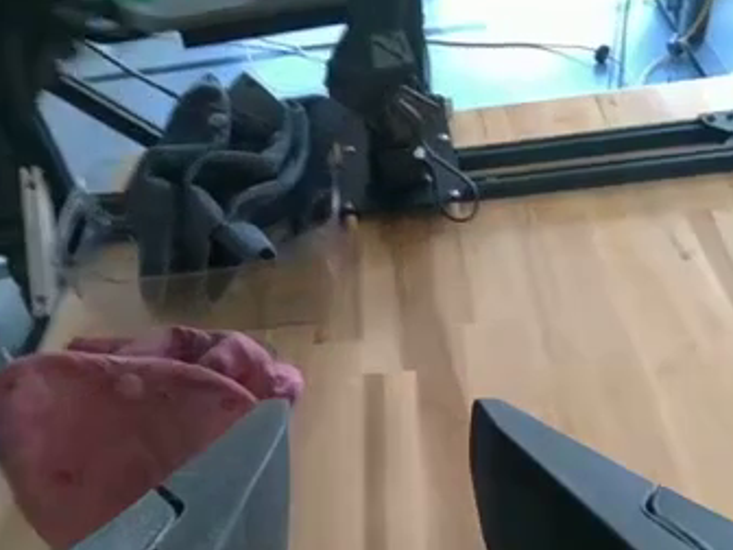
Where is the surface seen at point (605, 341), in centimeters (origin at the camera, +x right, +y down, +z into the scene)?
(19.7, 5.6, 59.6)

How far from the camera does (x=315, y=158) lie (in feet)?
2.092

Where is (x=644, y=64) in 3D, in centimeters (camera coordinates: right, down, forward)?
(100.9, -76.6, 267.1)

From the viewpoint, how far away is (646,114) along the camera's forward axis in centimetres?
82.0

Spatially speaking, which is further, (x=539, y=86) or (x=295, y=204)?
(x=539, y=86)

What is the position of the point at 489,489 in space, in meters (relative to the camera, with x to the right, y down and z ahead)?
(0.017, 0.029, 0.096)

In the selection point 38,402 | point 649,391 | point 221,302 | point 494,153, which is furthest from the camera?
point 494,153

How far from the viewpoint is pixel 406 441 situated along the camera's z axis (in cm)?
54.5

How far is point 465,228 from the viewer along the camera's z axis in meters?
0.731

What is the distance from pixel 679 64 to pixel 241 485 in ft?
9.523

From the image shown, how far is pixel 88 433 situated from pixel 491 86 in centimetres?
250.3

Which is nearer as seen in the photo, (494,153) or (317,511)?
(317,511)

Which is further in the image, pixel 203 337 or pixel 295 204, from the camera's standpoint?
pixel 295 204

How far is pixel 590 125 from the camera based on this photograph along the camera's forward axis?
821 millimetres

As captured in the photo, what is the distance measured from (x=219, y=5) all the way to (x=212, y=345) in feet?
2.626

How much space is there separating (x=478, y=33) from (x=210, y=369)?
2.830 metres

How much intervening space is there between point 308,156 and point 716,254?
0.378 meters

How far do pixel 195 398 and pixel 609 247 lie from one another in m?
0.436

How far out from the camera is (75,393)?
0.423m

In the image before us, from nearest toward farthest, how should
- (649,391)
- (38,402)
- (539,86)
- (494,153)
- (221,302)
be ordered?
(38,402) → (649,391) → (221,302) → (494,153) → (539,86)

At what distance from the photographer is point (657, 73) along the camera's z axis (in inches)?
102.73

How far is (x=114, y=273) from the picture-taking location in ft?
2.406

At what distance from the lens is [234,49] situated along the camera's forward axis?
114.3 centimetres
